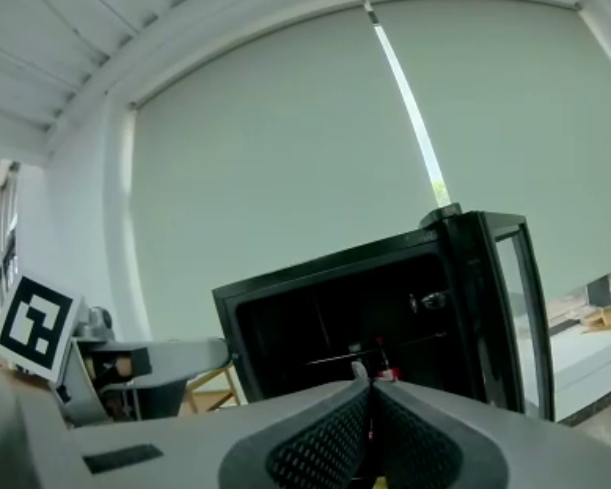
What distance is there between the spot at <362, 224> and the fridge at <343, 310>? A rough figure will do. 506 mm
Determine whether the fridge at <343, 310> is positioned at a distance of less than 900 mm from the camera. yes
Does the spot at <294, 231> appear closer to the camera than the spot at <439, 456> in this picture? no
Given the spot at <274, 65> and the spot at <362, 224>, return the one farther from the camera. the spot at <274, 65>
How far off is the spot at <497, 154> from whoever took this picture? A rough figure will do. 835 mm
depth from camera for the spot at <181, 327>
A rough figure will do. 1304 mm
